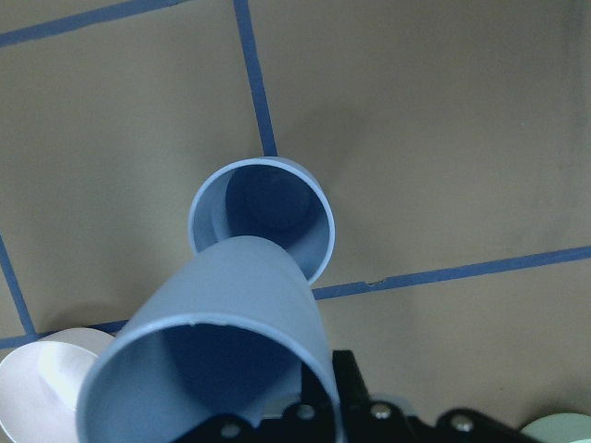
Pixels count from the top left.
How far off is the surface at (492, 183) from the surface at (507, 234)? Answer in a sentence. Going straight from the surface at (507, 234) to the surface at (492, 183) covers 4.3 cm.
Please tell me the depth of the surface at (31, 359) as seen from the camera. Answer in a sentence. Seen from the camera, the surface at (31, 359) lies at a depth of 36.5 cm.
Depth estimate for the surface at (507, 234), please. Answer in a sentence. From the viewpoint of this photo, the surface at (507, 234) is 32.6 cm away.
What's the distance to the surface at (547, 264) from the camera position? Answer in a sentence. The surface at (547, 264) has a depth from the camera of 32.9 cm.
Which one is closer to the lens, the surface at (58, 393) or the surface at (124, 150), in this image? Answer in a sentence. Of the surface at (124, 150) and the surface at (58, 393), the one nearer the lens is the surface at (124, 150).
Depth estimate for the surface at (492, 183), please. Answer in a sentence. The distance from the camera to the surface at (492, 183) is 31.7 cm.
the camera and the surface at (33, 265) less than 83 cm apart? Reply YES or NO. YES
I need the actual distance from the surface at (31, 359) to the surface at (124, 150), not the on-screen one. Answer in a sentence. From the surface at (31, 359) to the surface at (124, 150) it is 19.8 cm.
